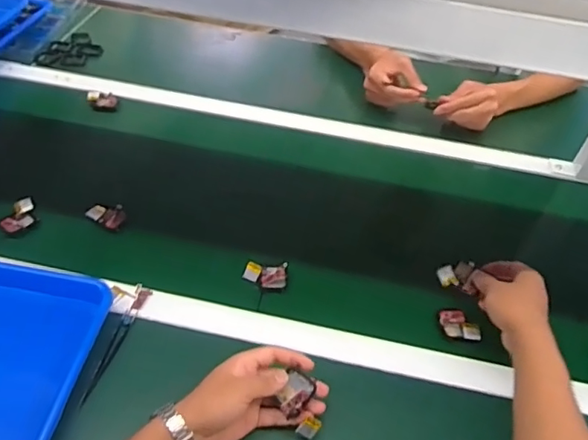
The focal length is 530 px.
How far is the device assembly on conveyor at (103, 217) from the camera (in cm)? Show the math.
Edges: (85, 215), (126, 215)
True size parallel to the image plane ~ 5.8 cm
Size in the image = 126 - 85 = 41 px
Distance from the camera = focal length * true size / size in the image = 530 * 5.8 / 41 = 75.0 cm
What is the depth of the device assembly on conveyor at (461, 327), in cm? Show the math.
Edges: (438, 322), (479, 327)
True size parallel to the image plane ~ 5.0 cm
Size in the image = sqrt((479 - 438)**2 + (327 - 322)**2) = 41 px
Distance from the camera = focal length * true size / size in the image = 530 * 5.0 / 41 = 64.6 cm
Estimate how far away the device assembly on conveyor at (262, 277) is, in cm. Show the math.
Edges: (242, 274), (287, 277)
True size parallel to the image plane ~ 5.9 cm
Size in the image = sqrt((287 - 242)**2 + (277 - 274)**2) = 45 px
Distance from the camera = focal length * true size / size in the image = 530 * 5.9 / 45 = 69.5 cm
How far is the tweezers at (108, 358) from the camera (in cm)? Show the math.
Edges: (133, 310), (81, 404)
True size parallel to the image plane ~ 12.2 cm
Size in the image = sqrt((133 - 81)**2 + (404 - 310)**2) = 107 px
Distance from the camera = focal length * true size / size in the image = 530 * 12.2 / 107 = 60.4 cm
